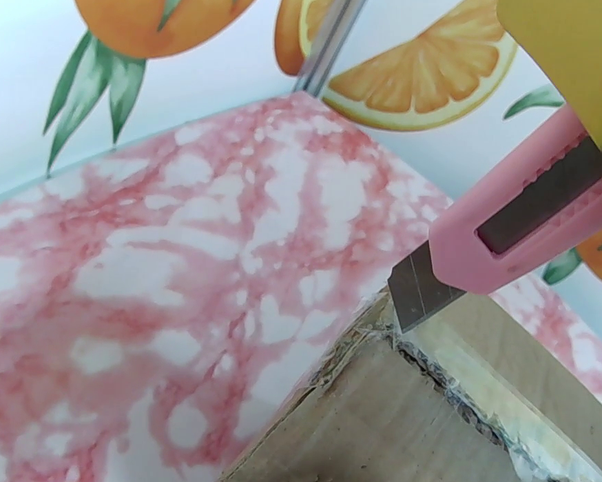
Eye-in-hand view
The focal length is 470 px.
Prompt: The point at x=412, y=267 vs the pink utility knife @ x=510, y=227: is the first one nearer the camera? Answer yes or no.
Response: no

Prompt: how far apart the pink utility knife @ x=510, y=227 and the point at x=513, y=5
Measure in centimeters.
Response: ~5.1 centimeters

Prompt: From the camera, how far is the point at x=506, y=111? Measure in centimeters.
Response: ~57.1 centimeters

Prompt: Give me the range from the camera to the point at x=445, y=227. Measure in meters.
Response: ~0.109 meters

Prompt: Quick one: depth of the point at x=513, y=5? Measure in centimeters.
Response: ~7.4 centimeters

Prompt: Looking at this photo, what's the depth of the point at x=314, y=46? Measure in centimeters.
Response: ~64.5 centimeters

